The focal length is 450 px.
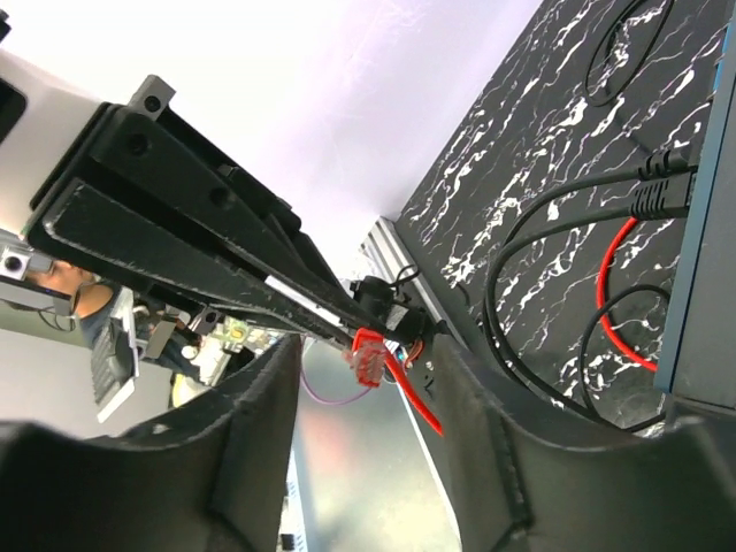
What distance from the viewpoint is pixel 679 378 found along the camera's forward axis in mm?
119

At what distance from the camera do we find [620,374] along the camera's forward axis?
1.432ft

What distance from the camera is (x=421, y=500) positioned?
1.956ft

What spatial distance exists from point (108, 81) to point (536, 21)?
68.3 centimetres

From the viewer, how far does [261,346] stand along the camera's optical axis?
3.409ft

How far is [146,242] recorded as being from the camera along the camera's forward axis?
16.2 cm

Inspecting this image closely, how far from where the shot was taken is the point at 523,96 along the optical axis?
2.259 ft

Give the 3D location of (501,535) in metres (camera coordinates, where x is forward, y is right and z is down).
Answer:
(0.071, 0.021, 0.041)

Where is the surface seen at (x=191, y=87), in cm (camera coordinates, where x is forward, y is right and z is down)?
(72.1, -29.2, -31.1)

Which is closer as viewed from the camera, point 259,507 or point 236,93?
point 259,507

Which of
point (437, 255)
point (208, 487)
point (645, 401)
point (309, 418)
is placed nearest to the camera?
point (208, 487)

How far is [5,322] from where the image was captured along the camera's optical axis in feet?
6.765

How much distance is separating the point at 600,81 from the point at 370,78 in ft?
1.228

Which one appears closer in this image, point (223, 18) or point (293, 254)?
point (293, 254)

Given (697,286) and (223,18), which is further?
(223,18)

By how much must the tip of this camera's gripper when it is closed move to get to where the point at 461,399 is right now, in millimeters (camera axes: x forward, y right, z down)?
(-52, 21, 6)

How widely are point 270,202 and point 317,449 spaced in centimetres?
74.3

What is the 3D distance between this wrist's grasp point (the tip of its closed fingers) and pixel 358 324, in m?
0.026

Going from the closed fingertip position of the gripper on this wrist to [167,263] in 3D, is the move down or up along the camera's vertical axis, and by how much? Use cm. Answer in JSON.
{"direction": "up", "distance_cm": 2.6}

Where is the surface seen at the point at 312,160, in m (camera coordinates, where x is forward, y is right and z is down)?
(0.841, -0.112, -0.225)

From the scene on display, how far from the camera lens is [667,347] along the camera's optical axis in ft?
0.410

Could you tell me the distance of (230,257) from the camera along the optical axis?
0.582 ft

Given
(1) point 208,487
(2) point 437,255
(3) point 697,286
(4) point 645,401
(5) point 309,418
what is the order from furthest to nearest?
(5) point 309,418 → (2) point 437,255 → (4) point 645,401 → (3) point 697,286 → (1) point 208,487

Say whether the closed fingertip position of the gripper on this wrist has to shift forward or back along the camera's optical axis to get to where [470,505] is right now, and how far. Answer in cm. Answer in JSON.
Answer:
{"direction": "back", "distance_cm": 5.8}

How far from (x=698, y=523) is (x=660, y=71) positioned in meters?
0.616

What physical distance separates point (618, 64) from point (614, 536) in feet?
2.156

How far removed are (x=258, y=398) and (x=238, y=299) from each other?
88 mm
